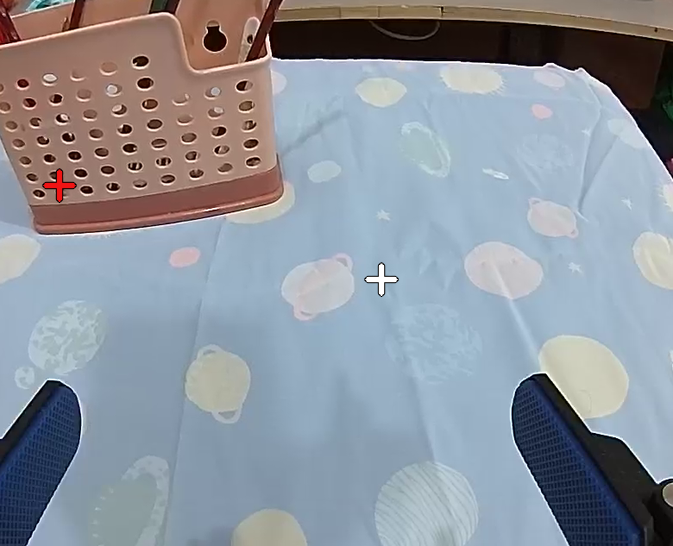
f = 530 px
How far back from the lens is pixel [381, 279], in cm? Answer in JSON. {"answer_cm": 31.1}
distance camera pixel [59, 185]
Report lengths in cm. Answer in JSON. {"answer_cm": 31.7}
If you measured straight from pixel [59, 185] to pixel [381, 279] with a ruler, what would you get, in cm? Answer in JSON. {"answer_cm": 21.8}
